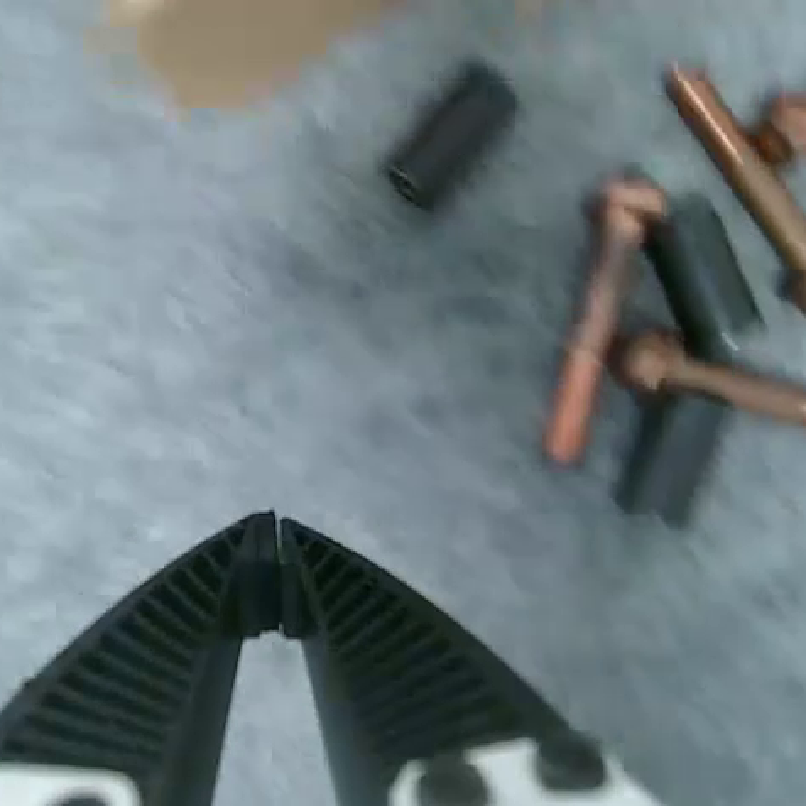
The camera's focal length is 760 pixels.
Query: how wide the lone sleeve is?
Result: 0.019 m.
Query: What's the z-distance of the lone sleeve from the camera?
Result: 0.193 m.
